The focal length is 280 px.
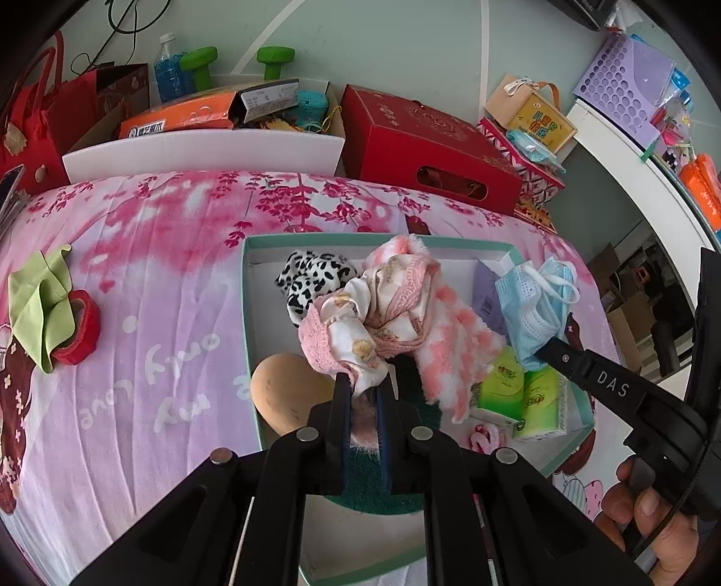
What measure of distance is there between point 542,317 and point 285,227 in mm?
221

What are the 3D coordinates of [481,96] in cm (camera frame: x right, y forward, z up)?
(29.7, 47.5, 51.9)

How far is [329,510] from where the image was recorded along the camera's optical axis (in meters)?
0.135

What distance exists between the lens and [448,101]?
492 mm

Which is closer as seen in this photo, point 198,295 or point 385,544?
point 385,544

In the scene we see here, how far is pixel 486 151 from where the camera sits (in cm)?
43.5

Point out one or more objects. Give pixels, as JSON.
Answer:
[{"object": "black-spotted white cloth", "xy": [311, 275]}]

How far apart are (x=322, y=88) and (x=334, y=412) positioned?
1.983 ft

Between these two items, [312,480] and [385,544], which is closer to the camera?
[312,480]

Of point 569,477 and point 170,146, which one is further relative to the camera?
point 170,146

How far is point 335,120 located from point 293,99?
82mm

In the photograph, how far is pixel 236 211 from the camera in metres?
0.228

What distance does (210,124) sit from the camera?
0.739 feet

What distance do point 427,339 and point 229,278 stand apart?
0.152 metres

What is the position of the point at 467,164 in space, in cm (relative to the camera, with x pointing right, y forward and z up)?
(18.0, 38.9, 24.1)

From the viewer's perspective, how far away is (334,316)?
0.396 ft

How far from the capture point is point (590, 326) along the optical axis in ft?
1.024

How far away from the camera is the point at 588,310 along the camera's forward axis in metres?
0.331
